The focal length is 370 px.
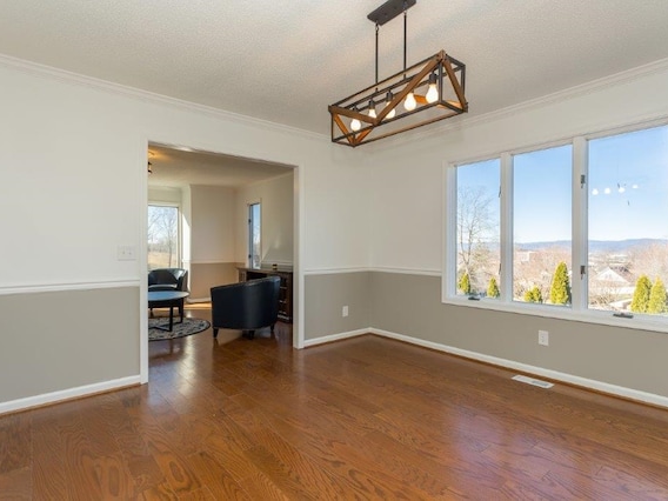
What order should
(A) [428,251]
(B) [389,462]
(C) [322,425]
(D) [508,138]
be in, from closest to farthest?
(B) [389,462] → (C) [322,425] → (D) [508,138] → (A) [428,251]

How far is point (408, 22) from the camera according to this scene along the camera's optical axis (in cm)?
227

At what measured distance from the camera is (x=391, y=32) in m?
2.36

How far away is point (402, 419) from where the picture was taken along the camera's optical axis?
8.64ft

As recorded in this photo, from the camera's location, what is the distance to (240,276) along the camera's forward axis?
7.30 metres

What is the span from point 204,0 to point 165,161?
414 centimetres

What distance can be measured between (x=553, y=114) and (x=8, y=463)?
471cm

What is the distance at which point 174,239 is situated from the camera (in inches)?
322

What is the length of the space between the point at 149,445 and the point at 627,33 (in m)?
3.96

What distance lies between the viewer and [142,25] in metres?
2.27

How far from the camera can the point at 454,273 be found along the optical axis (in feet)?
14.1

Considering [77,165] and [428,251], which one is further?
[428,251]

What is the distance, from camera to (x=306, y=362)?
388 cm

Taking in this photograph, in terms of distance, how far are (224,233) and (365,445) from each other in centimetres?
673

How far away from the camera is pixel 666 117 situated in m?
2.84

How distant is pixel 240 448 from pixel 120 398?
4.41 ft

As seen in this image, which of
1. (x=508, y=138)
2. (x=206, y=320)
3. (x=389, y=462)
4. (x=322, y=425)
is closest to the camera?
(x=389, y=462)

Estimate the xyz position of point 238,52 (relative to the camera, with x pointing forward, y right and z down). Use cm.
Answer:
(259, -67, -138)

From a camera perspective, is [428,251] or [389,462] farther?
[428,251]

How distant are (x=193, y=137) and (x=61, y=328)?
1984 millimetres

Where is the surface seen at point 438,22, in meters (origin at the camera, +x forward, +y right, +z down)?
(2.27, 0.63, -1.37)

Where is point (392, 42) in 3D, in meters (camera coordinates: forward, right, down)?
(2.48, 0.38, -1.37)

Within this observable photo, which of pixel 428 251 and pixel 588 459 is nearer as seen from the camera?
pixel 588 459
